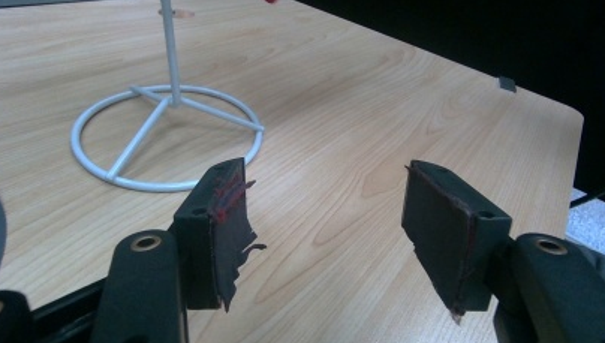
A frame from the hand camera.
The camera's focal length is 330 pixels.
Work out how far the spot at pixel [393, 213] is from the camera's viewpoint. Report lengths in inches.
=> 8.8 in.
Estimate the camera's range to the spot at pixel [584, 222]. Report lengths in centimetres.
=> The spot at pixel [584, 222] sits about 121.8 cm away.
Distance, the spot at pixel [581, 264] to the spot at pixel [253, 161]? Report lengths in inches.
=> They're about 8.0 in apart.
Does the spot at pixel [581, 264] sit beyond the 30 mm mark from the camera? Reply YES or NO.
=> YES
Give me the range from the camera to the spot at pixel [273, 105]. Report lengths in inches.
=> Roughly 12.1 in from the viewpoint.
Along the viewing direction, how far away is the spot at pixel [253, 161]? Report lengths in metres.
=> It's 0.242 m away.
